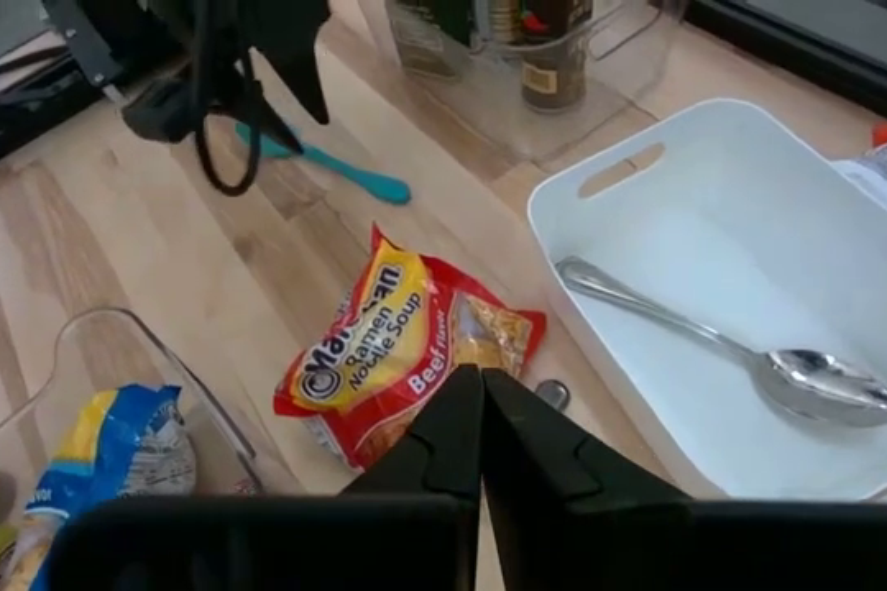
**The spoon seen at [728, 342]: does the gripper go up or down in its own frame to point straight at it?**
down

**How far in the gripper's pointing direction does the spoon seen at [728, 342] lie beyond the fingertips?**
178 mm

